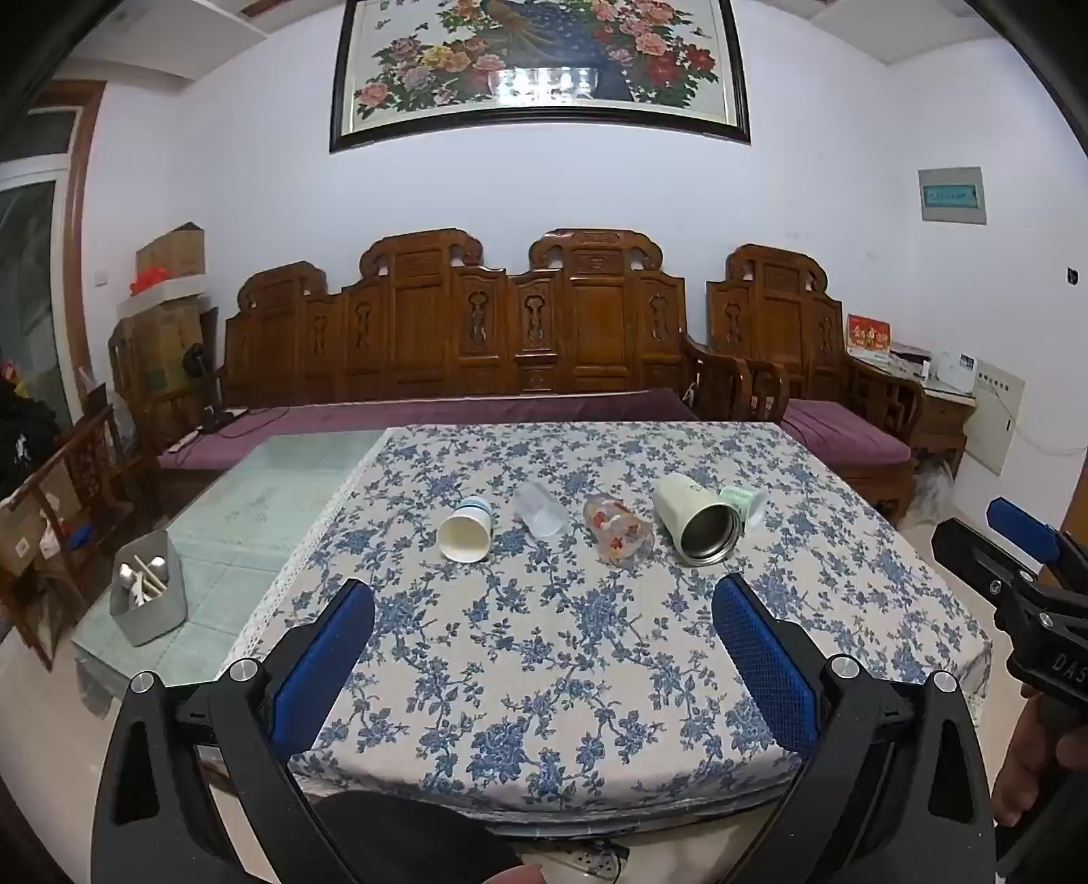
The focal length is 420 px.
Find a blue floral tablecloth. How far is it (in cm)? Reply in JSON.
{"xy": [579, 647], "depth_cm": 40.5}
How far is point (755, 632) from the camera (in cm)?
8.8
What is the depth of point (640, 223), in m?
1.448
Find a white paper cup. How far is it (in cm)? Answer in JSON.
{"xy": [466, 532], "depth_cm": 52.1}
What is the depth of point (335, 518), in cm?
62.3
